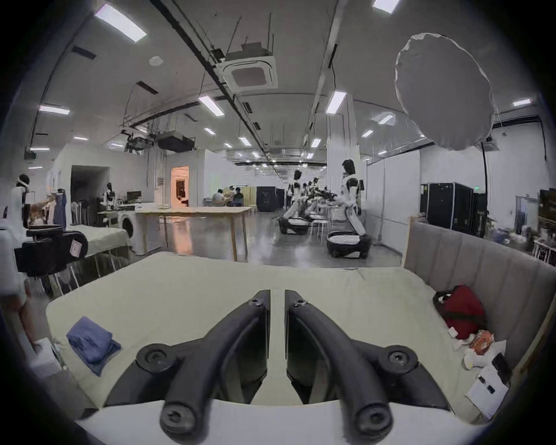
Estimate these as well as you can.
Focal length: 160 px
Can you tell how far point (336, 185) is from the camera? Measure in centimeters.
~552.0 centimeters

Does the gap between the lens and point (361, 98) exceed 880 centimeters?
No

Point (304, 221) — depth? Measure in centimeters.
~383.3 centimeters

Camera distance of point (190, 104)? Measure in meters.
~3.552 meters

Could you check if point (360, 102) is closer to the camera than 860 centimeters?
Yes

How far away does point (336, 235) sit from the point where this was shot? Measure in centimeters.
~258.5 centimeters

